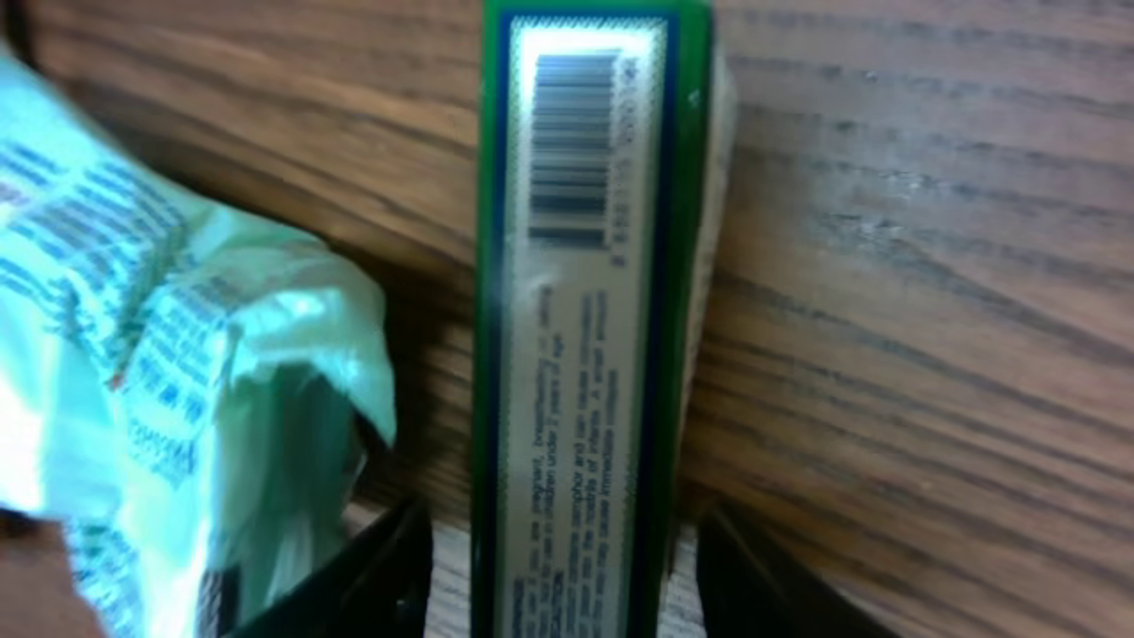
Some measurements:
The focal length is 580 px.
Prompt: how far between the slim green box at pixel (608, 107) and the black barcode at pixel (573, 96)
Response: 0.4 cm

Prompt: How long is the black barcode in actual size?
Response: 2.2 cm

